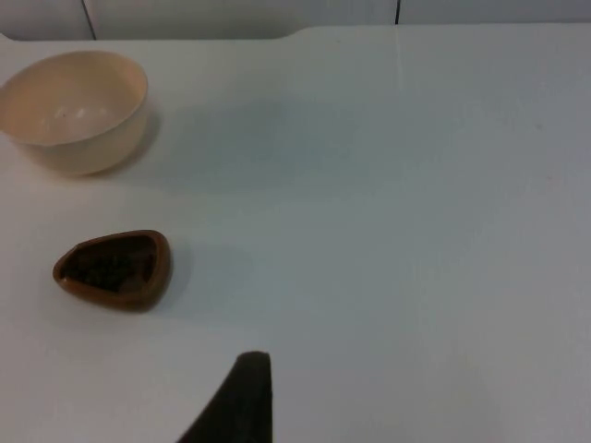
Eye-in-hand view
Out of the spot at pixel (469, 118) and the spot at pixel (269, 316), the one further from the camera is the spot at pixel (469, 118).
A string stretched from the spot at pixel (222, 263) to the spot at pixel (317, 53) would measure 33.1 cm.
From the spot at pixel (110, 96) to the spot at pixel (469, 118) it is 38.1 cm.
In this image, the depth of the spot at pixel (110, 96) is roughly 60.0 cm.
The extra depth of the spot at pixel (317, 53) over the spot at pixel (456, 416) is 29.6 cm.
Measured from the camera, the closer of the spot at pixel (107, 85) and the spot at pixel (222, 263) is the spot at pixel (222, 263).
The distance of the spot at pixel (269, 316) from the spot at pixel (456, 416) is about 15.7 cm.
